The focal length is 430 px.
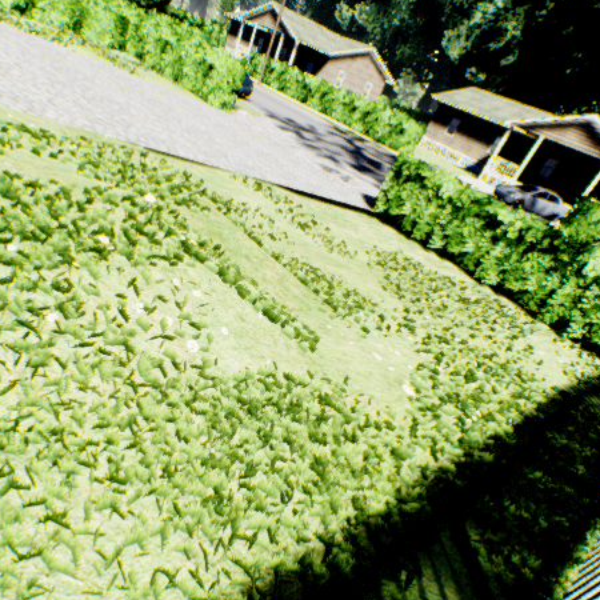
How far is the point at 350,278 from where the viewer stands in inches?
272

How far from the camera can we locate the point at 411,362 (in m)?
5.12

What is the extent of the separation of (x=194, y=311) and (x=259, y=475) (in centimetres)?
137

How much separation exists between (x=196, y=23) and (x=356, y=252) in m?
67.8

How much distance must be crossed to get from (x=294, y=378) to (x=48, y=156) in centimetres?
350

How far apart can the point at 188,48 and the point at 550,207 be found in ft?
78.8

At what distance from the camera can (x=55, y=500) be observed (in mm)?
1779

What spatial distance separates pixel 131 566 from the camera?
5.59 feet

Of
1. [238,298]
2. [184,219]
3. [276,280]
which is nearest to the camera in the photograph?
[238,298]

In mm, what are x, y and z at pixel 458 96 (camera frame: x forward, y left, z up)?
(45727, -15358, 19978)

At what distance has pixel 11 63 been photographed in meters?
8.71

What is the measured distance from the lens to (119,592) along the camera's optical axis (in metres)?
1.59

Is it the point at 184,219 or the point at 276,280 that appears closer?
the point at 184,219

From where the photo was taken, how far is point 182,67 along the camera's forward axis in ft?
66.3

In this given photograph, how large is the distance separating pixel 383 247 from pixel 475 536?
8.18 meters

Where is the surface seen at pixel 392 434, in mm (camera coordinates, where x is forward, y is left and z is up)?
(3548, -749, -1114)

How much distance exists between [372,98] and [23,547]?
6046 cm

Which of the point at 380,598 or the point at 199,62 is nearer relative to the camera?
the point at 380,598

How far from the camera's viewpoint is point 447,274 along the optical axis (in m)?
11.0

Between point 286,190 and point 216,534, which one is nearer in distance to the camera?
point 216,534

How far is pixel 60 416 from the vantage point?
215cm

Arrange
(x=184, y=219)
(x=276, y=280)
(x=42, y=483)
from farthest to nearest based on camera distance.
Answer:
(x=276, y=280), (x=184, y=219), (x=42, y=483)

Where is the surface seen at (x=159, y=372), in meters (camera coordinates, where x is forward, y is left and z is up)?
(2.73, 0.94, -0.49)
